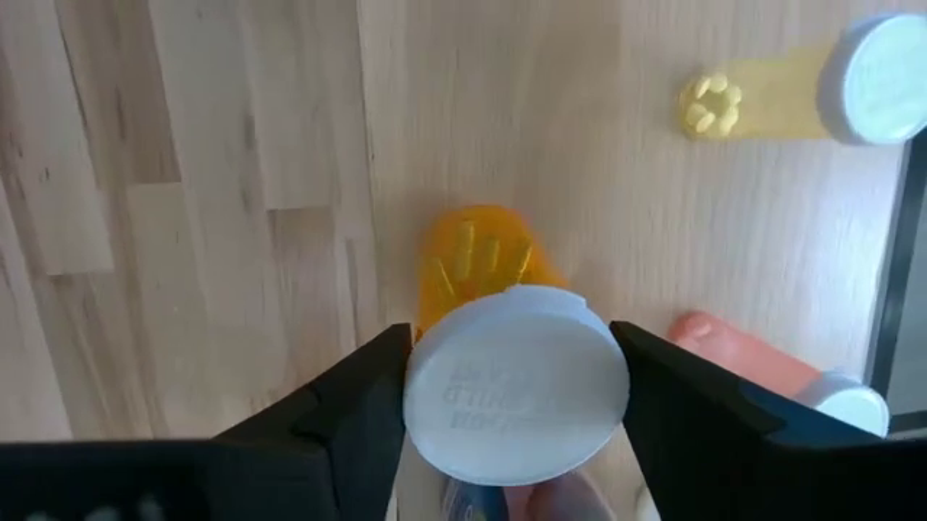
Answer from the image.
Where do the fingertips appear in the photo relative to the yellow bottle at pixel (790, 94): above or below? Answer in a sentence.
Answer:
In the photo, the fingertips are below the yellow bottle at pixel (790, 94).
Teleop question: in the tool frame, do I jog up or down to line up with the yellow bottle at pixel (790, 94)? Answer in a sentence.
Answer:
To aim directly at the yellow bottle at pixel (790, 94), the end effector must shift, in its own frame, up.
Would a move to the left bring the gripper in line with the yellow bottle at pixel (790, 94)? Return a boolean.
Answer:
False
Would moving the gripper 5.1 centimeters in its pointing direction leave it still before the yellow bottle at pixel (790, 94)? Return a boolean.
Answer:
False
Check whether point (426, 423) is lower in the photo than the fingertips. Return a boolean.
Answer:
True.
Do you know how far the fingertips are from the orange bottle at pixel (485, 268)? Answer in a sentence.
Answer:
The Euclidean distance from the gripper fingertips to the orange bottle at pixel (485, 268) is 2.1 centimeters.
